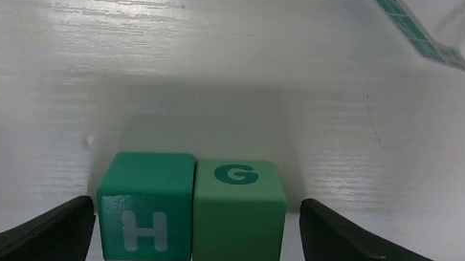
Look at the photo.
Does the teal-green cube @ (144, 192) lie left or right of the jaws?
left
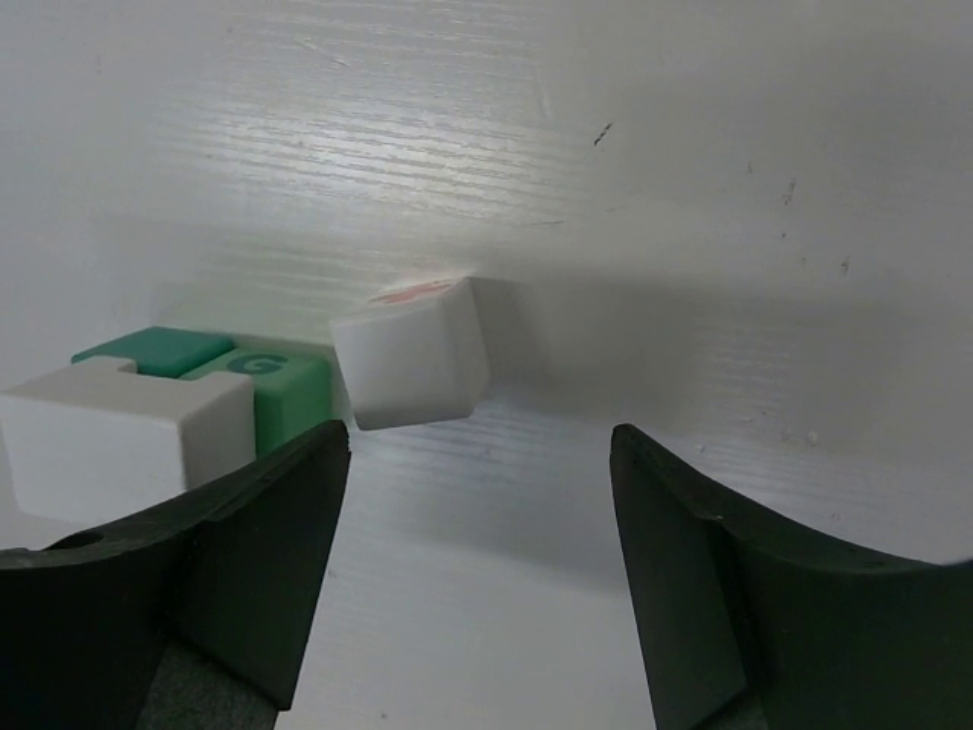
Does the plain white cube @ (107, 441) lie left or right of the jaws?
left
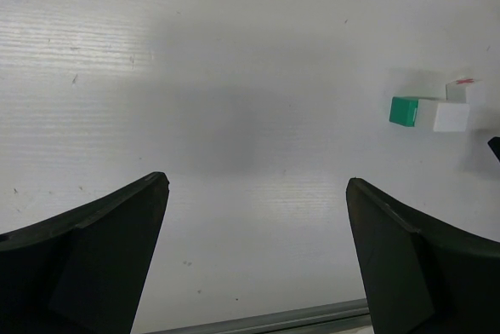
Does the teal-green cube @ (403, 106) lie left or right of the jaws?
right
